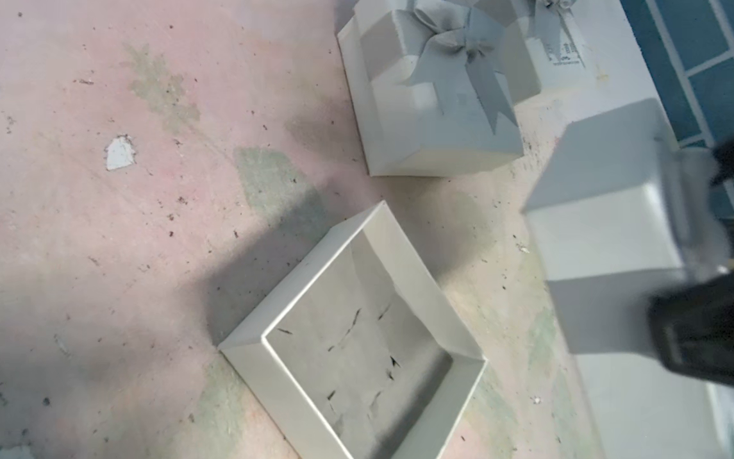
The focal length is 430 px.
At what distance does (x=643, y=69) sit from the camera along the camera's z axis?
0.50 meters

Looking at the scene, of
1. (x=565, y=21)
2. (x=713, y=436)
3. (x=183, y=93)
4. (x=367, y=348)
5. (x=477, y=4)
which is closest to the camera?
(x=713, y=436)

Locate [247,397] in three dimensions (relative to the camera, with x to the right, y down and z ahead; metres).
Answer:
(-0.040, 0.052, 0.137)

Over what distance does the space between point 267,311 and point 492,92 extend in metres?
0.14

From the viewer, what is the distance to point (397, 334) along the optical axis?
0.607 ft

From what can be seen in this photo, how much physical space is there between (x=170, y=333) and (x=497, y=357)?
0.17 metres

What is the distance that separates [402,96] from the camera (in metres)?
0.19

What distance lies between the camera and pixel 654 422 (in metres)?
0.12

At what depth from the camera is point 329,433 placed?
12.6 centimetres

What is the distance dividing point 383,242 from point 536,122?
18.8 centimetres

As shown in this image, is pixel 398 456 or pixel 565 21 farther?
pixel 565 21

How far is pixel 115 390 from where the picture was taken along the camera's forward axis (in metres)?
0.11

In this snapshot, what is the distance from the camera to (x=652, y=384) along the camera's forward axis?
0.392 ft

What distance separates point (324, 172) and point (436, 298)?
6.8cm

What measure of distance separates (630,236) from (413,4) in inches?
5.11

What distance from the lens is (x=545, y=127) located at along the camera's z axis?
331mm

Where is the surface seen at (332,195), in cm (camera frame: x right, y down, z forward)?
(-1.6, -1.3, 18.6)

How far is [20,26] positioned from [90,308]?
0.09m

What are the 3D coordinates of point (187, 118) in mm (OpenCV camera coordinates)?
(-65, -38, 148)

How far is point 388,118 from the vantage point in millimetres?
191

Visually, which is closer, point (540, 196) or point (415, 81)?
point (540, 196)

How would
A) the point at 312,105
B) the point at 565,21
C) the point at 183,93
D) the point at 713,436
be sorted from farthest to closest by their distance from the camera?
the point at 565,21, the point at 312,105, the point at 183,93, the point at 713,436

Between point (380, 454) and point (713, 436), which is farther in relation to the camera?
point (380, 454)
